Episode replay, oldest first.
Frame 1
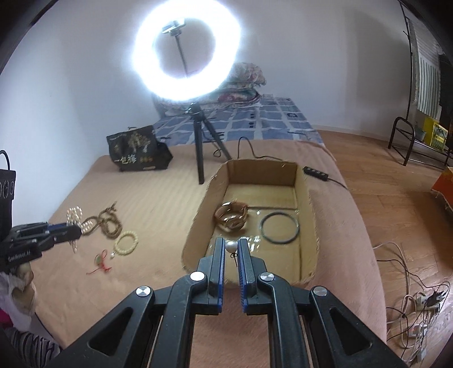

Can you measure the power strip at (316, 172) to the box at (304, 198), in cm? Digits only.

16.0

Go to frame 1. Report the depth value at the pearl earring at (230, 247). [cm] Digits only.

12.0

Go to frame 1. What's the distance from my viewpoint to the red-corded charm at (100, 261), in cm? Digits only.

27.8

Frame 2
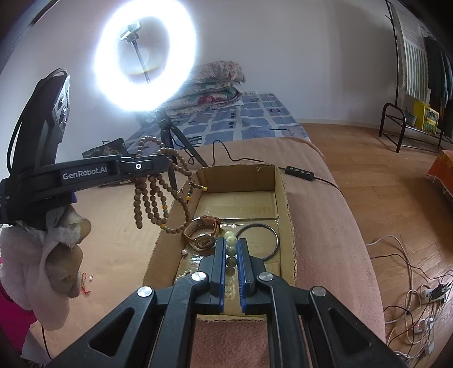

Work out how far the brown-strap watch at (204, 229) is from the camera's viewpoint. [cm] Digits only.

30.4

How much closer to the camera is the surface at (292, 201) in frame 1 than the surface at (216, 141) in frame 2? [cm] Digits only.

27.5

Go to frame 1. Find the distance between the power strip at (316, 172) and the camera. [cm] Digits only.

40.6

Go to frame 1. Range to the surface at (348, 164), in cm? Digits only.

100.2

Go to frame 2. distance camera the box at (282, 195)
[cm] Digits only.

26.4

